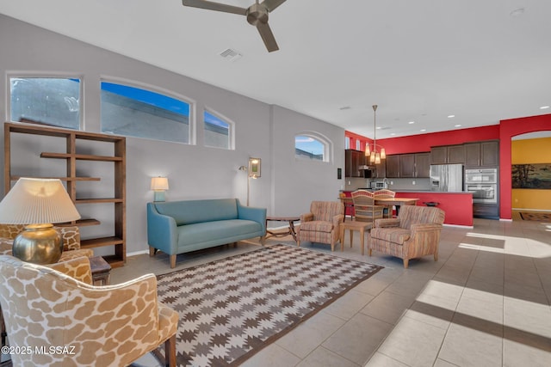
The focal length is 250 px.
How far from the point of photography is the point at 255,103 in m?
5.87

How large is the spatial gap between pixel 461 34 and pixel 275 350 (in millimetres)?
4163

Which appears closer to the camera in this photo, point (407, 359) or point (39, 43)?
point (407, 359)

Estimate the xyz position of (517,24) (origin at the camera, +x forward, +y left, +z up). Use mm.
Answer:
(2984, -2915, 1916)

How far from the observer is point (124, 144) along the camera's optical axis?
11.4 ft

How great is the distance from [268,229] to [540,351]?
4879 millimetres

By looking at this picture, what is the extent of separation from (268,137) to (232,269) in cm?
368

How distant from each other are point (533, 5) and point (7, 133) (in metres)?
5.86

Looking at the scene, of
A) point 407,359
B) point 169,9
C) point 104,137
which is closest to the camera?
point 407,359

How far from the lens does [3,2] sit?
9.07 ft

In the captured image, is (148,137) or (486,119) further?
(486,119)

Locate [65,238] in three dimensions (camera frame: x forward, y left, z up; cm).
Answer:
(255, 216, -57)

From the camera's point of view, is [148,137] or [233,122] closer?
[148,137]

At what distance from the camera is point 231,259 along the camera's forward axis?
3754mm

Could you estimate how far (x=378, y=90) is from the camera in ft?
16.8

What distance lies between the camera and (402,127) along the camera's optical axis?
8.41m

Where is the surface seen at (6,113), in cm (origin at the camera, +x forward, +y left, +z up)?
(300, 326, 85)

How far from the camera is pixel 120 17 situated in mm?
2967

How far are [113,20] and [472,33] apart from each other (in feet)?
14.7

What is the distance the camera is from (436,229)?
12.0 ft

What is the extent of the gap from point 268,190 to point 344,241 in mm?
2213

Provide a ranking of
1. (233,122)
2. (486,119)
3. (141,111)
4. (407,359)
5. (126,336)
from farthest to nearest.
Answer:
(486,119) → (233,122) → (141,111) → (407,359) → (126,336)

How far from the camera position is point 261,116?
19.7 ft
